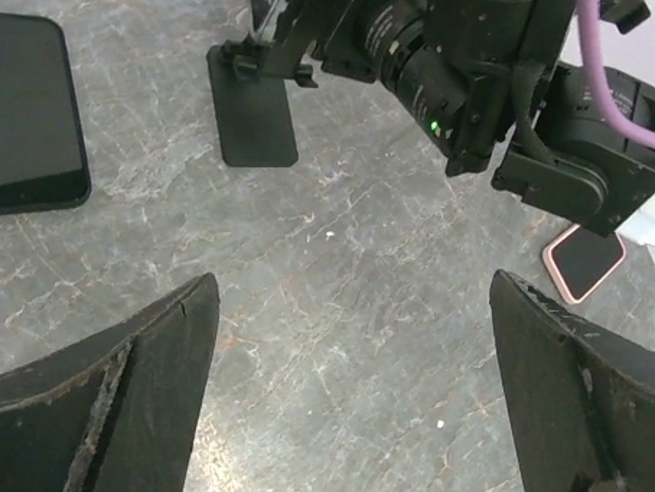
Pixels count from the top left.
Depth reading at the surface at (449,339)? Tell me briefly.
The depth of the surface at (449,339) is 55.8 cm.
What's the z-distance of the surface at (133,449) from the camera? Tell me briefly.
Seen from the camera, the surface at (133,449) lies at a depth of 9.6 cm.
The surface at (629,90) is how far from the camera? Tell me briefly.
Measured from the camera, the surface at (629,90) is 28.7 cm away.
